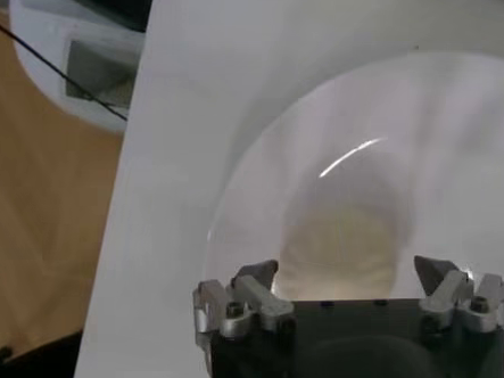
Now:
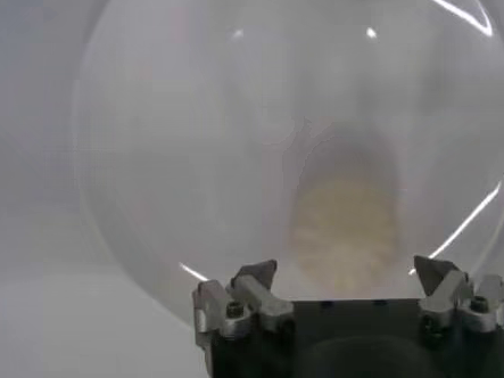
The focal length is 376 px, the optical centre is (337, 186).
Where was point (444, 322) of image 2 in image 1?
on the gripper
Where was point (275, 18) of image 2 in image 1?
[431, 159]
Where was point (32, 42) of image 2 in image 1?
[189, 127]
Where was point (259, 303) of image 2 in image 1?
on the gripper
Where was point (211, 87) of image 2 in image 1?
[347, 214]
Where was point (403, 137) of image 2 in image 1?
out of view
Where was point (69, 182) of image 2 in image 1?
[187, 271]
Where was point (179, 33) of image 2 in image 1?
[331, 155]
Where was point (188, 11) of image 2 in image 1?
[346, 136]
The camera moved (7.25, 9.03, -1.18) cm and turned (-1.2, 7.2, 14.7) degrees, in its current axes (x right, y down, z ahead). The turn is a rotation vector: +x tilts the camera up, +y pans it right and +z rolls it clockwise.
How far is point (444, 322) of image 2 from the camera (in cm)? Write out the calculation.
Match in image 1: it moves with the camera, so can't triangulate
Estimated depth ~ 15.0 cm
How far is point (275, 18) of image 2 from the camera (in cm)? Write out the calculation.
Match in image 1: (431, 159)
Lens distortion: small
With the camera's turn undone = (431, 159) rotated by (1.2, -7.2, -14.7) degrees = (372, 135)
Disparity in y = 135 - 18 = 117 px
Pixels from centre = 135 - 186 = -51 px
Depth = (focal length * move down - pixels from centre * move ahead) / disparity = (376 * 9.03 - (-51) * (-1.18)) / 117 = (3395.28 - 60.18) / 117 = 3335.1 / 117 = 28.5 cm
